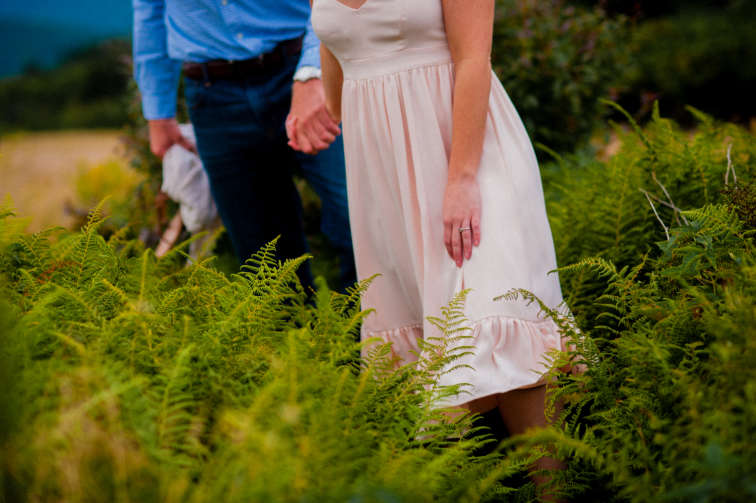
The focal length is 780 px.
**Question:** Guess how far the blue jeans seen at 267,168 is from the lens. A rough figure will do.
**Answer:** roughly 86 in

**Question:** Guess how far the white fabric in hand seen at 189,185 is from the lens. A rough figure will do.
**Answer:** roughly 103 in

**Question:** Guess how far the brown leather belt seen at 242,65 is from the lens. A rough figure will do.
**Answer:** roughly 81 in

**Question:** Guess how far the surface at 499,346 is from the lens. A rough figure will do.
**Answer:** roughly 60 in

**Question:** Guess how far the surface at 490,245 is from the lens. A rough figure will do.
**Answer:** roughly 61 in

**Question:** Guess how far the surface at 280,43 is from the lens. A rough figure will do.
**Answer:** roughly 82 in

